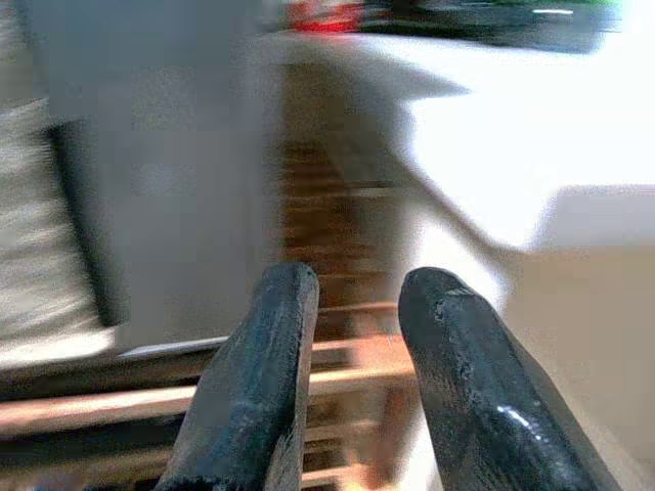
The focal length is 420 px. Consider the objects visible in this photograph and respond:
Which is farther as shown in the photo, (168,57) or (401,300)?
(168,57)

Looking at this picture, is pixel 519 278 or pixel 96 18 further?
pixel 519 278

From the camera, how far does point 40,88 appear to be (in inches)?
7.20

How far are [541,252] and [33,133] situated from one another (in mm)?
272

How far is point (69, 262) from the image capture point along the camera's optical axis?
0.229 m

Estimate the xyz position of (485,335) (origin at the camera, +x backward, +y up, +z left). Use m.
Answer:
(-0.067, -0.015, -0.026)

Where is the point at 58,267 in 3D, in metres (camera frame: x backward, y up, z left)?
(-0.228, -0.015, 0.149)

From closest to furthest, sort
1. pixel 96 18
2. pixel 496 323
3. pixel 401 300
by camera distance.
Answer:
pixel 496 323 < pixel 401 300 < pixel 96 18

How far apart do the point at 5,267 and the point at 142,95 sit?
0.393 feet

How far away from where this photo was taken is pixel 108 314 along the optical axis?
255mm

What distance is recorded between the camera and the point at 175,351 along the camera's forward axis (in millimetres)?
285

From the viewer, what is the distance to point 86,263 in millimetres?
233

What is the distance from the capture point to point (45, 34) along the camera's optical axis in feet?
0.572

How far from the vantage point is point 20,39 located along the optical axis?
6.81 inches

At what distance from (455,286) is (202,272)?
210 mm

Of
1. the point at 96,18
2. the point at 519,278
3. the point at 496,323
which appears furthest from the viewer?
the point at 519,278

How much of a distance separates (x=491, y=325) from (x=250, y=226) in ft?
0.666

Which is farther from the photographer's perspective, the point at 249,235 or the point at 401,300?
the point at 249,235

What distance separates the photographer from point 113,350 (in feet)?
0.887

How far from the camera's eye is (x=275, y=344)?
65 mm

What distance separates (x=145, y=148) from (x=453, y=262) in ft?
0.632

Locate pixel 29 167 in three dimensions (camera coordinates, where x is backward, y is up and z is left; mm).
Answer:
(-197, 35, 143)

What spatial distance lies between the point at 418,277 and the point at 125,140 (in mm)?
177
